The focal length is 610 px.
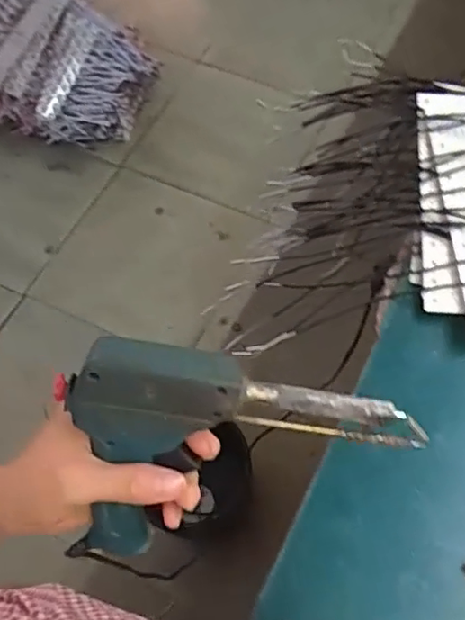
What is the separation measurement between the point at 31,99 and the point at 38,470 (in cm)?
148.4

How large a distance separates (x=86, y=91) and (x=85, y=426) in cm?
148.7

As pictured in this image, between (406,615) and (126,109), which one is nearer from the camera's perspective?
(406,615)

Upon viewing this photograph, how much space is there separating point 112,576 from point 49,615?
554 millimetres

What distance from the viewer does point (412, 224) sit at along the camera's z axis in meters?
0.53

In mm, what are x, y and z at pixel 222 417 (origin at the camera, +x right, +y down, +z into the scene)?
(-5, 56, 318)

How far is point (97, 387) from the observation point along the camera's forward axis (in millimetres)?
318

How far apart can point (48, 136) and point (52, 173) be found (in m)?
0.11

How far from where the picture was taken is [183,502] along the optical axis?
34.2 centimetres

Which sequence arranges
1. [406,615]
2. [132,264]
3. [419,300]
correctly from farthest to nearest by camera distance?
[132,264] → [419,300] → [406,615]

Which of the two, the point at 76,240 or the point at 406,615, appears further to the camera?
the point at 76,240

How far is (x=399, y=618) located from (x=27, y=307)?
50.45 inches

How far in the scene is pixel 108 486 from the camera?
0.33m

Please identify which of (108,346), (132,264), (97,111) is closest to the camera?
(108,346)

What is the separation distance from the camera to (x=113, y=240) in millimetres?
1533

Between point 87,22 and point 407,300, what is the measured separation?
1.46m

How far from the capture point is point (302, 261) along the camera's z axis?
604 millimetres

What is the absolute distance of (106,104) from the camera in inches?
65.60

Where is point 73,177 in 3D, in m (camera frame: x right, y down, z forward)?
(-0.427, -0.355, 1.722)

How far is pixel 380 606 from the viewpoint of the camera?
0.39 metres

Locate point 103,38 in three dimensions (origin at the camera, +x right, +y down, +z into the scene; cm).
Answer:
(-32.8, -70.0, 166.4)

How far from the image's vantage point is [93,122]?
1.69 metres

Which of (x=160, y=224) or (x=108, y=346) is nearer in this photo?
(x=108, y=346)
